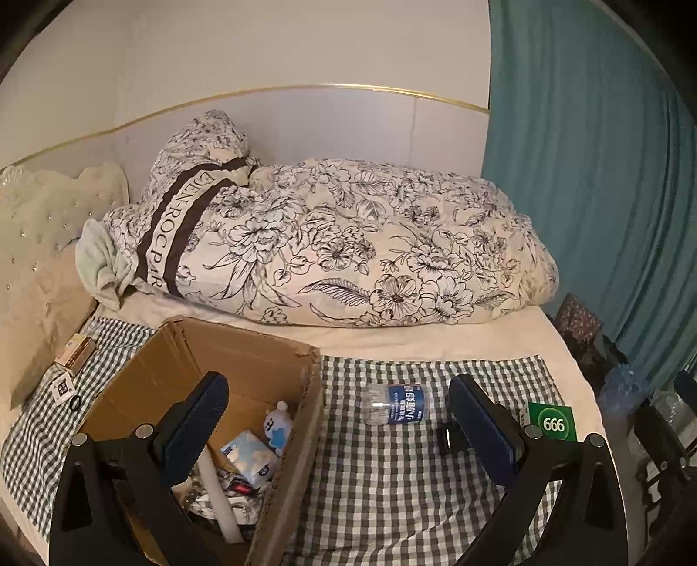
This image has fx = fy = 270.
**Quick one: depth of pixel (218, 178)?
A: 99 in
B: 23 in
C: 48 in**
B

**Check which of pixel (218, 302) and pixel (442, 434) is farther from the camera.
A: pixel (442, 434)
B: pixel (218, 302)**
B

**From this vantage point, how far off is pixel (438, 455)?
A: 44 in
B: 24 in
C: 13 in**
C

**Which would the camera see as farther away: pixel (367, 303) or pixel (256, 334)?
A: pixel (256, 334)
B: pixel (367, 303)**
B

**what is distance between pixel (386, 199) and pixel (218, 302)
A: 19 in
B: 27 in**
A

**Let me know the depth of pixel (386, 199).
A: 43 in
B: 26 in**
B

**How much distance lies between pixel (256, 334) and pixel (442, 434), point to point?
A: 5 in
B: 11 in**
B

